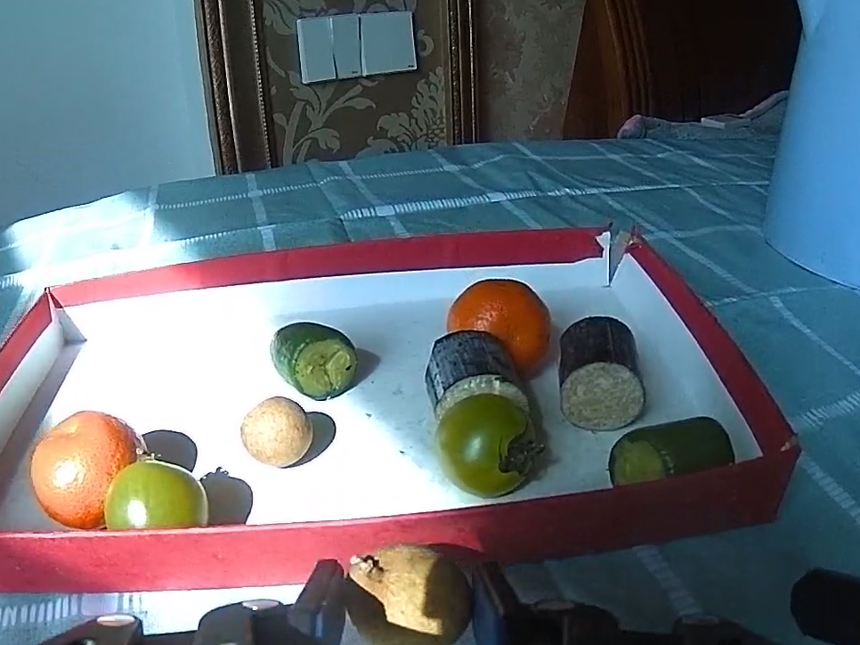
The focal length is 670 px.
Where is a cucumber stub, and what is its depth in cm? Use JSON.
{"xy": [317, 358], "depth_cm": 26.6}
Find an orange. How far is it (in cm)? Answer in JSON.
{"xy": [84, 450], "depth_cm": 20.5}
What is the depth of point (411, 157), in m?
0.608
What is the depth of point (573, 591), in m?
0.194
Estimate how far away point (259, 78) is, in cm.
74.0
